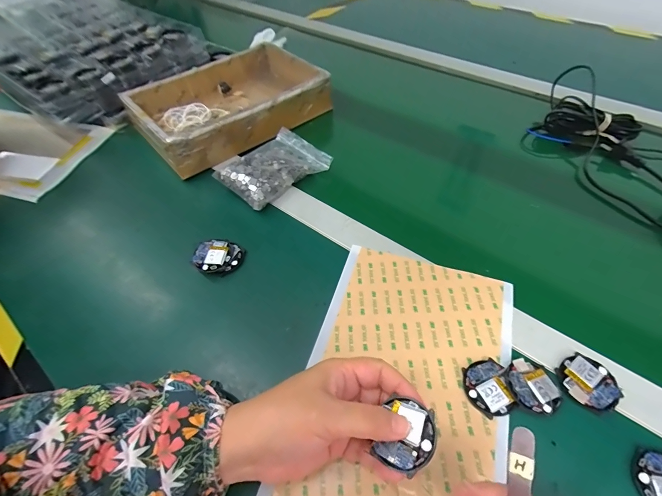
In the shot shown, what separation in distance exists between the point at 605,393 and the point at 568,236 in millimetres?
641

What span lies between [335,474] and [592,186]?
474 millimetres

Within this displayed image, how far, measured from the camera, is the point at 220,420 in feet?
0.695

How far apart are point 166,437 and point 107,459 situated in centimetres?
4.7

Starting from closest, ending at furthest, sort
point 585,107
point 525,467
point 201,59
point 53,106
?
1. point 525,467
2. point 585,107
3. point 53,106
4. point 201,59

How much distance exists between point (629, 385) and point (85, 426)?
0.412 m

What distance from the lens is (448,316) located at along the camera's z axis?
0.321 meters

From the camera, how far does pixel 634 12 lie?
1671 millimetres

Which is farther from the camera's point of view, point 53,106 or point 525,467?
point 53,106

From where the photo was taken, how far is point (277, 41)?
756 mm

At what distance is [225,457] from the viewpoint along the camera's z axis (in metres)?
0.204

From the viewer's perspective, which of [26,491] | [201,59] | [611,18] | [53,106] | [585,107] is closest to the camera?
[26,491]

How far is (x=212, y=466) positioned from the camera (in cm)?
20.5

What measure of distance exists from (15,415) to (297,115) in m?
0.472

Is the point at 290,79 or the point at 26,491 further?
the point at 290,79

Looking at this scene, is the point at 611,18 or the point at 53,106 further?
the point at 611,18

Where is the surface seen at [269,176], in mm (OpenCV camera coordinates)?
(-78, -91, 416)

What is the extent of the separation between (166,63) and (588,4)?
2.353 metres

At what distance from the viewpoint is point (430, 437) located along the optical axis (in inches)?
8.16

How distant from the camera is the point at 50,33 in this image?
0.889 m

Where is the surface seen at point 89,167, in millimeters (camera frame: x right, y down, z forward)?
(-386, -129, 527)

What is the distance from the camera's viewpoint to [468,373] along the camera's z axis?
0.929 ft

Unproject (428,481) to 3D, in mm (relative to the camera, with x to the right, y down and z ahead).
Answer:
(72, 174, 245)
